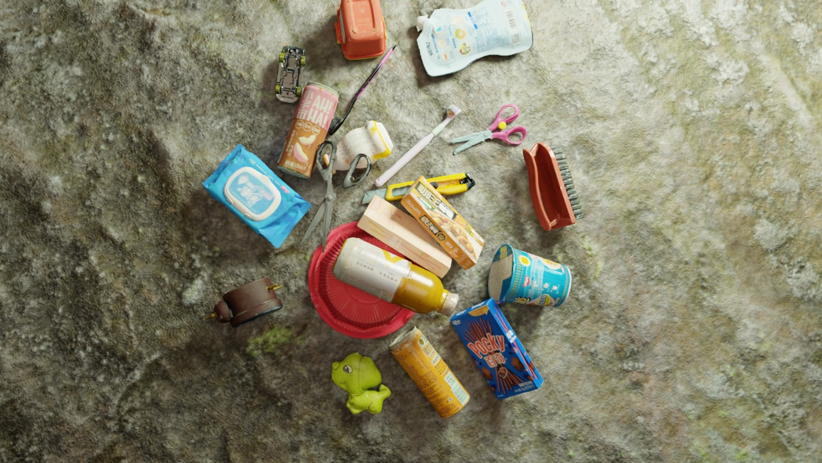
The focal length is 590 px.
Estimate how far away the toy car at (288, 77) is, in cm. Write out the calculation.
Edges: (294, 46), (287, 103)
True size across the view: about 9.2 cm
Apparent size = sqrt((294 - 287)^2 + (103 - 46)^2) = 57 px
Distance from the camera = focal length * true size / apparent size = 590 * 9.2 / 57 = 95.2 cm
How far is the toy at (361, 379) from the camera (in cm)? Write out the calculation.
Edges: (346, 357), (377, 413)
True size across the view: about 10.3 cm
Apparent size = sqrt((377 - 346)^2 + (413 - 357)^2) = 64 px
Distance from the camera = focal length * true size / apparent size = 590 * 10.3 / 64 = 95.0 cm
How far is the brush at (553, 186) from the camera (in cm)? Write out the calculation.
Edges: (537, 143), (563, 226)
True size across the view: about 14.5 cm
Apparent size = sqrt((563 - 537)^2 + (226 - 143)^2) = 87 px
Distance from the camera = focal length * true size / apparent size = 590 * 14.5 / 87 = 98.3 cm
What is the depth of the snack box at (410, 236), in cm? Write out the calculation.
Edges: (365, 209), (451, 263)
True size across the view: about 16.1 cm
Apparent size = sqrt((451 - 365)^2 + (263 - 209)^2) = 102 px
Distance from the camera = focal length * true size / apparent size = 590 * 16.1 / 102 = 93.1 cm
